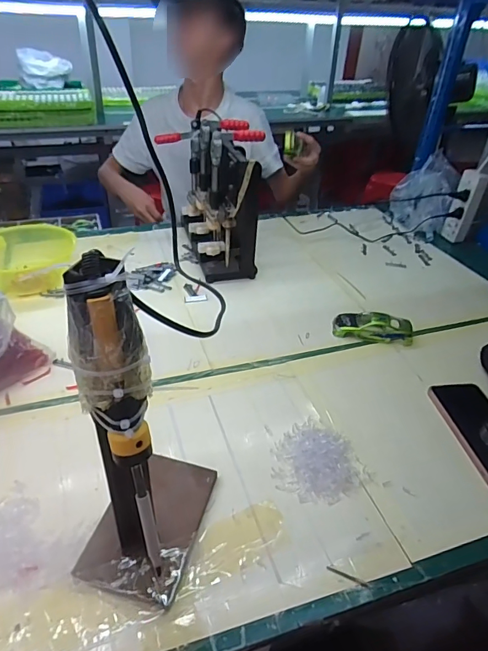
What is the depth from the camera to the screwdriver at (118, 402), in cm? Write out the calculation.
Opposite edges: (123, 262), (134, 599)
Physical size parallel to the image plane ≈ 28.7 cm
Size in pixels = √((134 − 123)² + (599 − 262)²) = 337 px
Focal length ≈ 430 px
Distance from the camera = focal length × physical size ÷ size in pixels = 430 × 28.7 ÷ 337 = 36.6 cm
